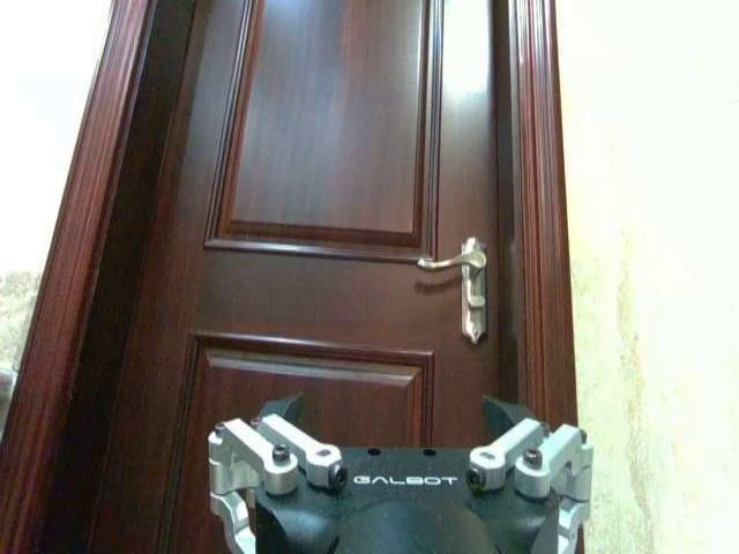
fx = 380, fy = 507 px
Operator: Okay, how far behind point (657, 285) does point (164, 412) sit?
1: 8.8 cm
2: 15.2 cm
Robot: 1
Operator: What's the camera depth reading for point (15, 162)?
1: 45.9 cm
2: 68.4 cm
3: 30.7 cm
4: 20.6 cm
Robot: 2
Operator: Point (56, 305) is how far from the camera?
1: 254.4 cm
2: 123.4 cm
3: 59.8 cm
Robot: 3
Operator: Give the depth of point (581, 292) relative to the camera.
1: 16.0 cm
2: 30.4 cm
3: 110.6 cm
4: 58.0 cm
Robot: 4
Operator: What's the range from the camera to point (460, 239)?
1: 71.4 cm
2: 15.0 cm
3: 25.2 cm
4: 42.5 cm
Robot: 1
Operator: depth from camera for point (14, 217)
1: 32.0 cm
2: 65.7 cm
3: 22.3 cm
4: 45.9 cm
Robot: 2
